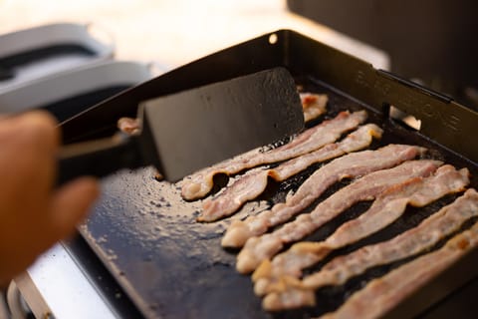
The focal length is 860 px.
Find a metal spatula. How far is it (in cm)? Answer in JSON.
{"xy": [194, 128], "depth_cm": 74.5}
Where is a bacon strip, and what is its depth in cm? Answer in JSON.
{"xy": [362, 224], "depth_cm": 72.5}
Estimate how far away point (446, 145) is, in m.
0.811
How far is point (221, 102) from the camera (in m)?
0.776
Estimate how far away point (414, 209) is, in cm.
74.9
